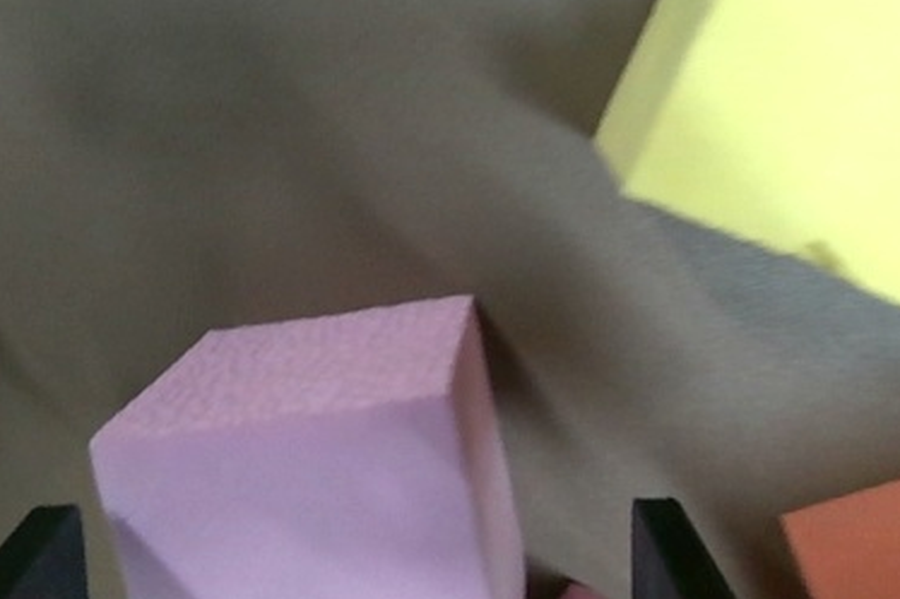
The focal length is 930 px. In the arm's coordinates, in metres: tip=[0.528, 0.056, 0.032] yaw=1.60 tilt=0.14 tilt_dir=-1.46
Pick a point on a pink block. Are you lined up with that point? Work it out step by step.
Pink block: at (335, 518)
Going straight down, the gripper lands at: (360, 513)
Offset right in the image ≈ 0.001 m
Offset up in the image ≈ 0.013 m
Image right, in the arm's axes = (cos(yaw), sin(yaw)) = (cos(1.60), sin(1.60)) = (-0.029, 1.000)
Image up, in the arm's axes = (-sin(yaw), cos(yaw)) = (-1.000, -0.029)
Move = offset right · image right + offset up · image up = 0.001 · (-0.029, 1.000) + 0.013 · (-1.000, -0.029) = (-0.013, 0.001) m
Goal = tip + move = (0.528, 0.056) + (-0.013, 0.001) = (0.515, 0.057) m
Distance to move = √((-0.013)² + 0.001²) = 0.013 m
Lined up (within 0.02 m)? 0.013 < 0.02, so yes
